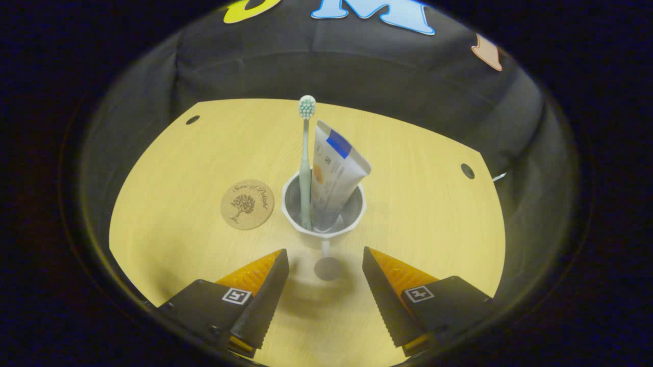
**Question:** distance camera the round wooden coaster @ <247, 204>
Report lengths in centimeters.
**Answer:** Approx. 23.1 centimetres.

**Question:** How do the toothpaste tube @ <334, 175> and the pale green toothbrush @ <305, 163> compare, which is closer to the camera?
**Answer:** The toothpaste tube.

**Question:** Depth to the pale wooden desktop @ <418, 214>, please. Report lengths in centimeters.
**Answer:** Approx. 24.1 centimetres.

**Question:** I'm trying to figure out how much farther back the spot at <226, 131> is than the spot at <347, 307>. Any idea in centimeters?
**Answer:** Approx. 15.9 centimetres.

**Question:** Need the closer of the spot at <295, 89> and the spot at <267, 225> to the camera.
**Answer:** The spot at <267, 225>.

